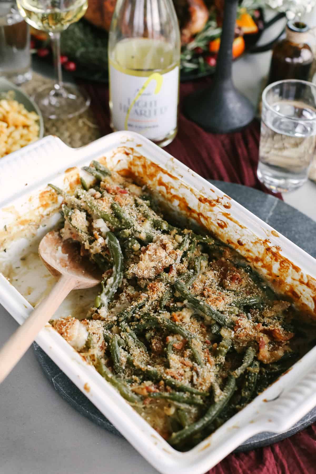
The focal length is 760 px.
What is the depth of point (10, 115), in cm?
89.4
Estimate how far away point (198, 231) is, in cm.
76.6
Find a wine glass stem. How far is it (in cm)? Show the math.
Position in the image: (57, 60)
Edges: (55, 33), (59, 90)
Size in the image = sqrt((59 - 55)^2 + (90 - 33)^2) = 57 px
Real size: about 7.3 cm
Depth = focal length * real size / size in the image = 760 * 7.3 / 57 = 97.3 cm
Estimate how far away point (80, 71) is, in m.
1.027
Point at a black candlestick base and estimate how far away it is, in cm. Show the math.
Position in the image: (219, 109)
Edges: (184, 105), (254, 112)
Size in the image = sqrt((254 - 184)^2 + (112 - 105)^2) = 70 px
Real size: about 8.9 cm
Depth = focal length * real size / size in the image = 760 * 8.9 / 70 = 96.6 cm
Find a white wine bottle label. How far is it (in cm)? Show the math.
Position in the image: (145, 102)
Edges: (110, 90), (176, 113)
Size in the image = sqrt((176 - 110)^2 + (113 - 90)^2) = 70 px
Real size: about 8.1 cm
Depth = focal length * real size / size in the image = 760 * 8.1 / 70 = 87.9 cm
